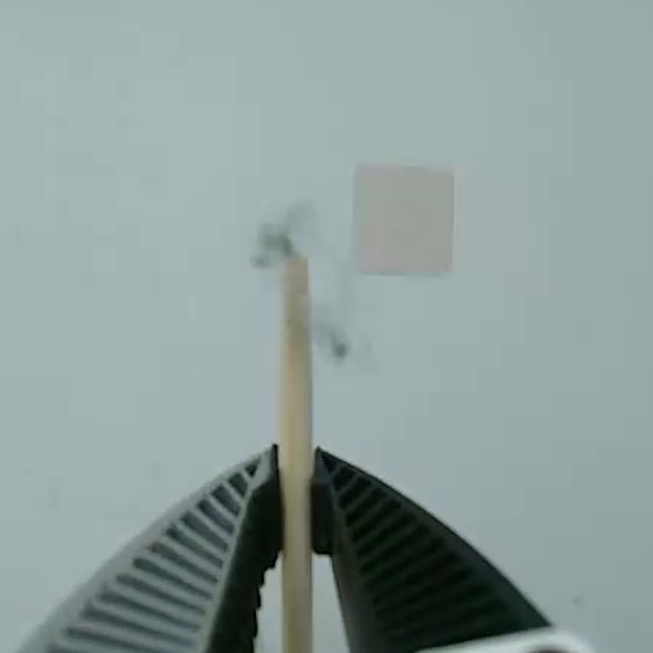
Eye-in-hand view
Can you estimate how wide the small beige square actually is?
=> That'd be about 53 millimetres.
